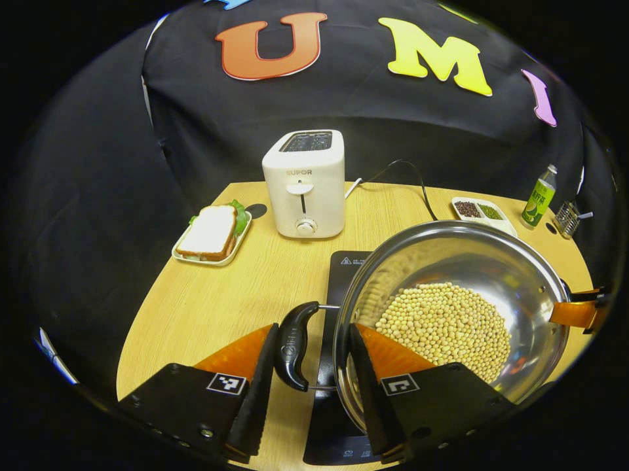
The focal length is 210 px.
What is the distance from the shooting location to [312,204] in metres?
0.299

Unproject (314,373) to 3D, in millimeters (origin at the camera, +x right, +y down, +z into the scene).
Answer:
(-1, 155, 165)

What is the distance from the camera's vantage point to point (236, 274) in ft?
0.992

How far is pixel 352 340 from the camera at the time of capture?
11.2cm

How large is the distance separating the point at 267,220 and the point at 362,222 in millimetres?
183

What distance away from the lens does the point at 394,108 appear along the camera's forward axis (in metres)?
0.410

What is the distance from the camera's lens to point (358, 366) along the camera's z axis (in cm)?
8.7

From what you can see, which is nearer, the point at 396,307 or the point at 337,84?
the point at 396,307

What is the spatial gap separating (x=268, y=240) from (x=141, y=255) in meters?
0.452

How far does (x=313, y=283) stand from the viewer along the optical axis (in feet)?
0.938

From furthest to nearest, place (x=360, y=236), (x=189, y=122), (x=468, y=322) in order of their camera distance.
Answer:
(x=189, y=122) → (x=360, y=236) → (x=468, y=322)

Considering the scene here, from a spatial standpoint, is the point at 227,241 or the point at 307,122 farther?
the point at 307,122

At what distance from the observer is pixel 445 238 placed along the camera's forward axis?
18.4 centimetres

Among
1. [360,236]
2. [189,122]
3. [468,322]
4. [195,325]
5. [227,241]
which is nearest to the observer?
[468,322]

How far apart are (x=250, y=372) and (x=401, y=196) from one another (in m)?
0.475

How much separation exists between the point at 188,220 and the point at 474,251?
0.743 meters

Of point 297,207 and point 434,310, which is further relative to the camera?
point 297,207

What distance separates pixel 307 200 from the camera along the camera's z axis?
11.56 inches

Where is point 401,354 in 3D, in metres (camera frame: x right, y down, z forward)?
(0.046, 0.072, 0.087)

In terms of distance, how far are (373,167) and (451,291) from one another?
1.468 ft

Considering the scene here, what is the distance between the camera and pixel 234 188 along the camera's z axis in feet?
1.724

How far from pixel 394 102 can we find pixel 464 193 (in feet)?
1.071

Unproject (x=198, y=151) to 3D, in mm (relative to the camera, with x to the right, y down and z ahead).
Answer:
(-344, -284, 507)
